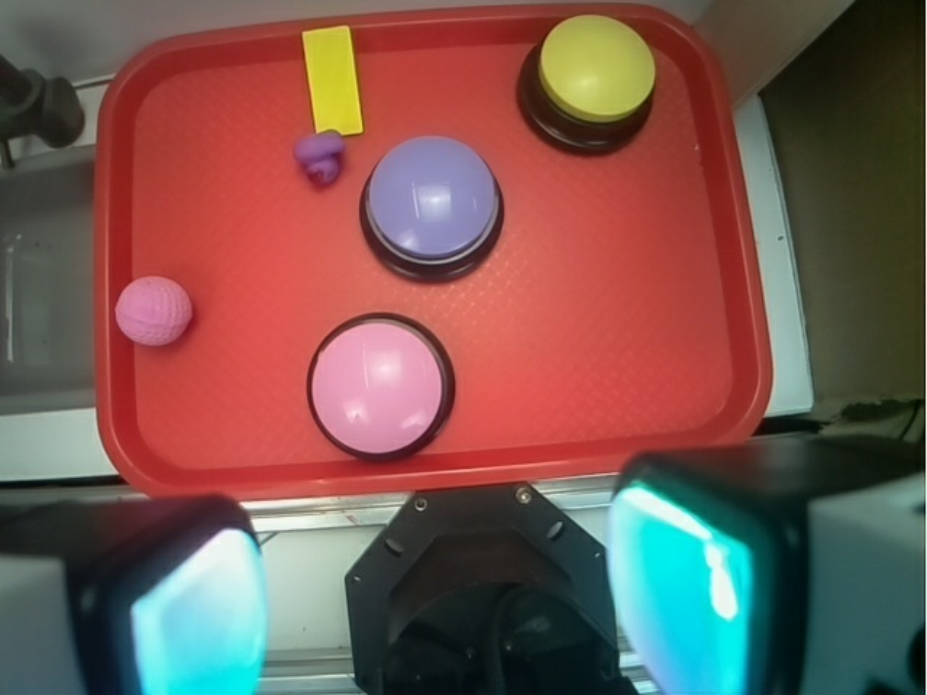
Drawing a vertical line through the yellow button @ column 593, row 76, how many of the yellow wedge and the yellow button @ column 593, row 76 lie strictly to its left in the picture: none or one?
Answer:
One
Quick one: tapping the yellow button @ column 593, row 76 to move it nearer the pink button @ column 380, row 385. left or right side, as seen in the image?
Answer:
Right
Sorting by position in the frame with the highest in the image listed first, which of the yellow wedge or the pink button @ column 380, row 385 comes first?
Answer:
The yellow wedge
